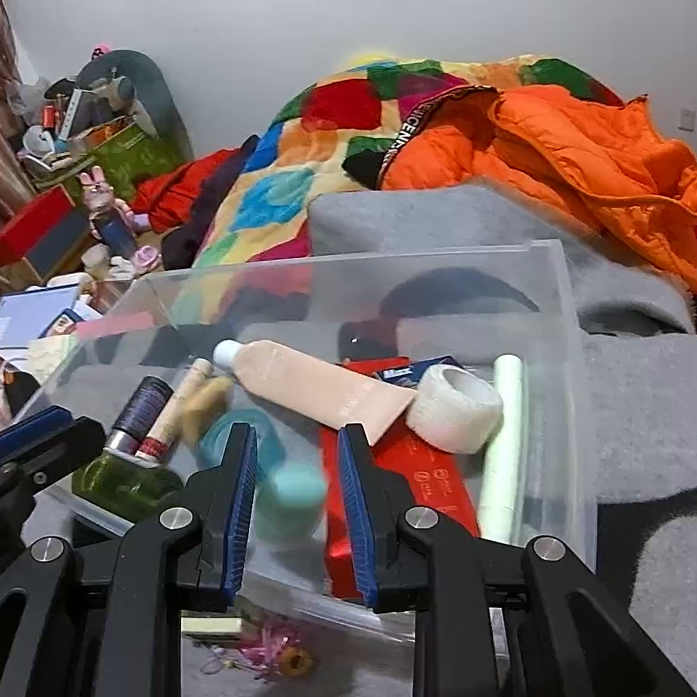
Operator: Which way in the image would the beige tube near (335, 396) need to slide to cover the white bandage roll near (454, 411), left or right?
Robot: Right
Operator: Turn the picture a quarter turn counterclockwise: would the beige tube be above or below the white bandage roll?
Robot: Below
